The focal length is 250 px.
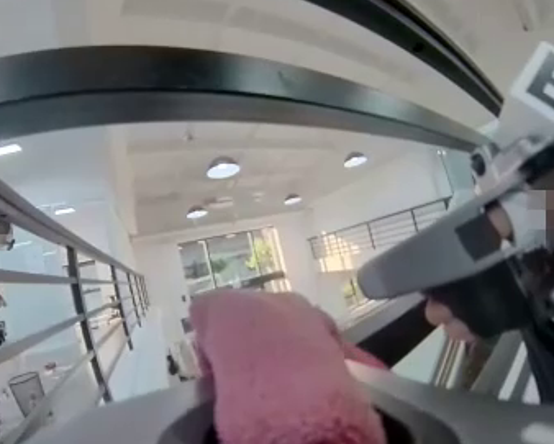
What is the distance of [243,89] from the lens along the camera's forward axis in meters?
0.128

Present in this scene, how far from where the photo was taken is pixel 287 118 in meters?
0.165

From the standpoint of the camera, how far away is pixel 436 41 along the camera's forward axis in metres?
0.335

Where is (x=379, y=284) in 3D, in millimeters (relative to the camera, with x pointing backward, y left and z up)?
(-128, -57, -35)

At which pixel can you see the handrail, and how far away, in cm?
(179, 95), 11.6 cm

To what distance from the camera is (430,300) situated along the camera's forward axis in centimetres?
13.6

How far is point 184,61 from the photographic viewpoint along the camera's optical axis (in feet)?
0.372

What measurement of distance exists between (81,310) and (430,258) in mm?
1363

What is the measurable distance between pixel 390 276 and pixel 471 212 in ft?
0.173

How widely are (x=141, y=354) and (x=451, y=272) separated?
7.951 feet

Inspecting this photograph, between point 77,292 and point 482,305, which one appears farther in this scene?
point 77,292

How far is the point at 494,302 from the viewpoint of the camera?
0.116 metres

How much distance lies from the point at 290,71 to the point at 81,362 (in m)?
1.248

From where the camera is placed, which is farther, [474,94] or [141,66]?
[474,94]

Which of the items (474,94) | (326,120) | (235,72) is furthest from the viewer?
(474,94)

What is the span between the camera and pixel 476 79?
0.446 metres

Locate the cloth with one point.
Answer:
(279, 394)

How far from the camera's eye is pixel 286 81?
143 millimetres

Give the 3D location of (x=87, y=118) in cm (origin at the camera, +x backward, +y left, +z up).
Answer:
(-10.6, 9.6, 5.3)
